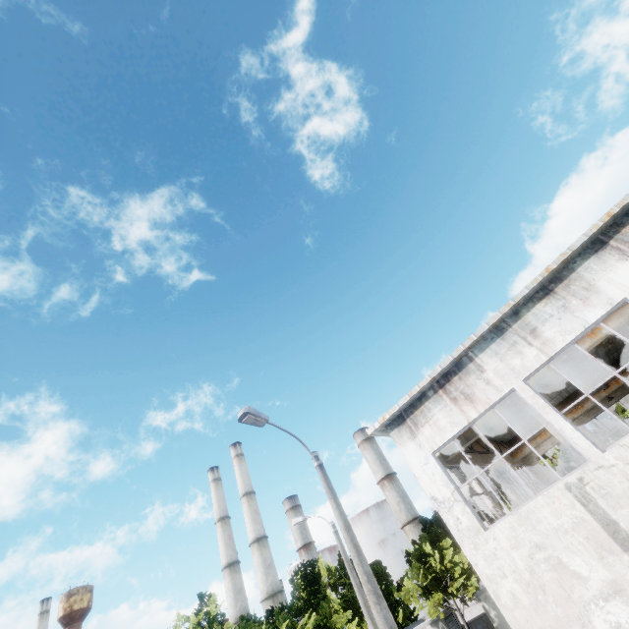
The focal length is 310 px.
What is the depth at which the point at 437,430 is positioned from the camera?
11.7m

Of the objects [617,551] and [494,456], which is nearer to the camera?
[617,551]

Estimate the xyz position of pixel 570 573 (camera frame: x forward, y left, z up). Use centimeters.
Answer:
(830, -675, -683)

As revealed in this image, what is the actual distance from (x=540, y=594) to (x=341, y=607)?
18118mm

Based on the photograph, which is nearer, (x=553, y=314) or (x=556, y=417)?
(x=556, y=417)

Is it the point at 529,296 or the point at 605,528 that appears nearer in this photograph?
the point at 605,528

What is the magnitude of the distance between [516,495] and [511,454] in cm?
664

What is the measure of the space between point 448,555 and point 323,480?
2342cm

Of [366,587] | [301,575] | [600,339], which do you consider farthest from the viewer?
[301,575]

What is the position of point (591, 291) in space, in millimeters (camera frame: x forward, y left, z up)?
(9891, -8701, 726)

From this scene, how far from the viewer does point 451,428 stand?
1138cm

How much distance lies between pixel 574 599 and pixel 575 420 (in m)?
19.3

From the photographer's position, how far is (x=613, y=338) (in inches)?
752

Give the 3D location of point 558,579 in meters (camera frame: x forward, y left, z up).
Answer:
(8.41, -6.53, -7.08)

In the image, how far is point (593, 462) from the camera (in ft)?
28.4

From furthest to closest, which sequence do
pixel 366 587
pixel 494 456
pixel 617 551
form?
pixel 494 456 → pixel 617 551 → pixel 366 587

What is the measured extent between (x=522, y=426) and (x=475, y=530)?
17.7 metres

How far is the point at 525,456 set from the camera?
24219 mm

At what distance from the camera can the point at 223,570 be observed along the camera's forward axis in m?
44.4

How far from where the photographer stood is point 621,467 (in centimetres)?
827

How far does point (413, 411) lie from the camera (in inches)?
494

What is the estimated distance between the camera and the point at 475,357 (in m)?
11.6

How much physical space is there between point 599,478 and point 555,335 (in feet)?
13.4
